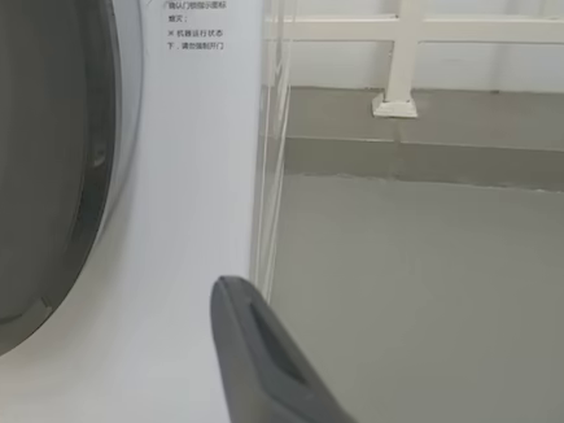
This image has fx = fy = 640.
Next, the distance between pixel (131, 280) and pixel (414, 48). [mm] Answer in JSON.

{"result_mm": 704}

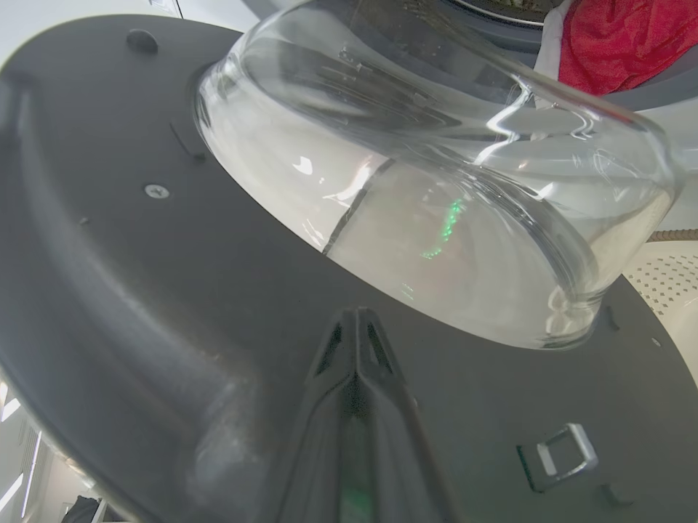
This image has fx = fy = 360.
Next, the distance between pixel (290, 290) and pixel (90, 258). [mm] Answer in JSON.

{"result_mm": 61}

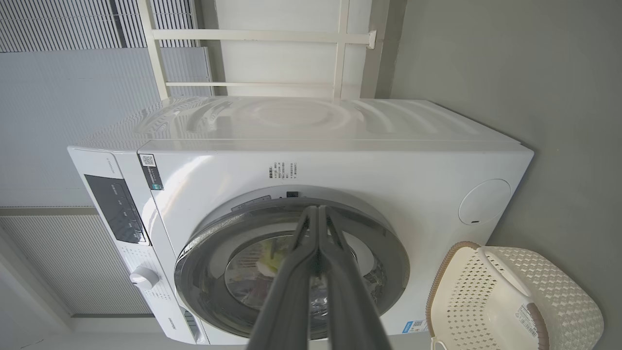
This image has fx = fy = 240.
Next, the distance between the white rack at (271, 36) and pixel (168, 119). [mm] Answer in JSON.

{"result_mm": 566}

